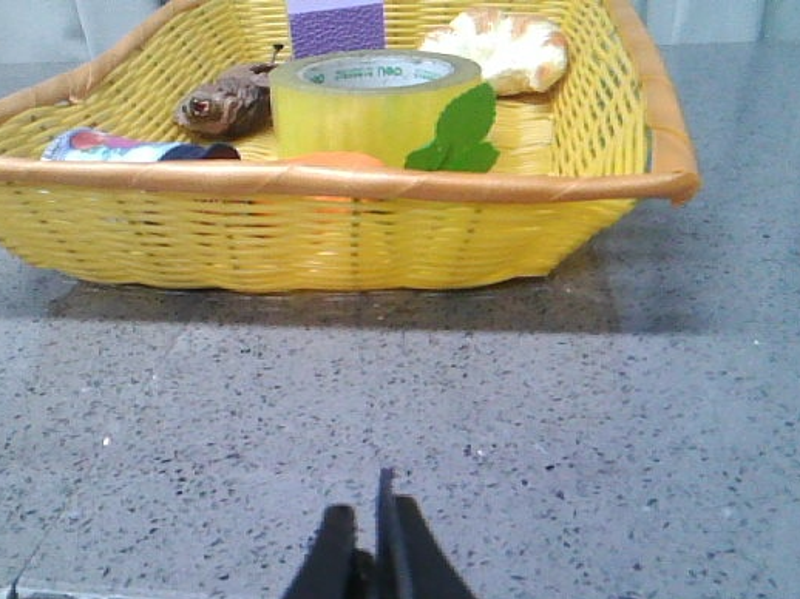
What's the distance to the small packet from the camera position?
(A) 6.6 cm
(B) 14.2 cm
(C) 3.0 cm
(D) 30.9 cm
(D) 30.9 cm
Would you say the small packet is left or right of the gripper?
(A) left
(B) right
(A) left
Is the yellow basket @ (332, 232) or the white pastry nearer my end effector?
(A) the yellow basket
(B) the white pastry
(A) the yellow basket
Would you say the end effector should go up or down, in its camera view, to point directly at the brown toy?
(A) down
(B) up
(B) up
From what the wrist cam shows, up or down to be dead-on the small packet?
(A) down
(B) up
(B) up
Estimate the left/right move needed to align the gripper with the brown toy.
(A) 8.4 cm to the left
(B) 8.4 cm to the right
(A) 8.4 cm to the left
Determine if the end effector, advanced 90 cm along its pointing direction, would still be short of the brown toy.
(A) Yes
(B) No
(B) No
